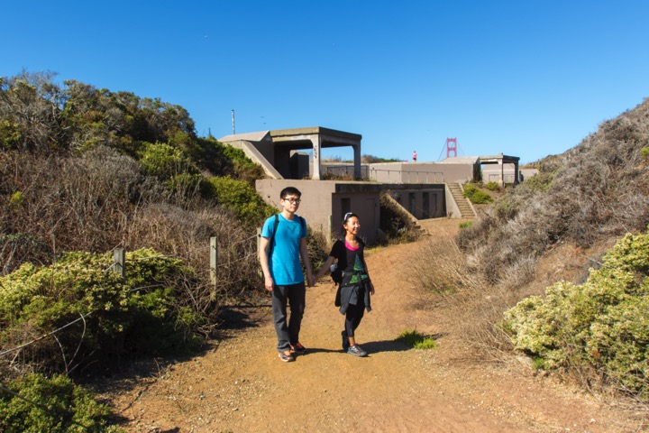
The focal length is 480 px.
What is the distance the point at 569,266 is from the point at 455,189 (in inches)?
871

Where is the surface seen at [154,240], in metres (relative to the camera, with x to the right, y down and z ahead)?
(-2.78, 0.39, 7.83)

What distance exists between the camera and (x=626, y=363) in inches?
156

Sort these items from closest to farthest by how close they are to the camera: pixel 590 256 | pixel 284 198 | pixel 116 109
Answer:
pixel 284 198, pixel 590 256, pixel 116 109

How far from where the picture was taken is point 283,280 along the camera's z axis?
191 inches

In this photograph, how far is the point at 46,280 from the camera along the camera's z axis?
4652mm

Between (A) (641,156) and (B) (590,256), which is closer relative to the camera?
(B) (590,256)

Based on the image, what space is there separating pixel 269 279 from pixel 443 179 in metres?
31.5

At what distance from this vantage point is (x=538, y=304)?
5.03 metres

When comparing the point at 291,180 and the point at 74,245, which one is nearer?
the point at 74,245

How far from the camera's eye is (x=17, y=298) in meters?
4.36

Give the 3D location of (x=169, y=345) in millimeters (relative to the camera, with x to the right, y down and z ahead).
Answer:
(-1718, 1430, 5297)

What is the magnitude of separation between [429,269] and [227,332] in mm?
4340

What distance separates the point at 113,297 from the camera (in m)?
4.84

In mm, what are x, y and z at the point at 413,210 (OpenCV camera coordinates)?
(4432, -292, 23922)

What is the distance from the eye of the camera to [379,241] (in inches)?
705

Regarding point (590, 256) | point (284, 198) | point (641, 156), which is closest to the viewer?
point (284, 198)

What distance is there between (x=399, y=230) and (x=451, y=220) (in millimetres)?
6077

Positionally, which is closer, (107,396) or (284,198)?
(107,396)

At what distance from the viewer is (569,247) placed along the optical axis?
7652mm

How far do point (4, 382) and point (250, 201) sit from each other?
12.4 m

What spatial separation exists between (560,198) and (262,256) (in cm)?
616

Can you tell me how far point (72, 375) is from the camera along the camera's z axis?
4363mm
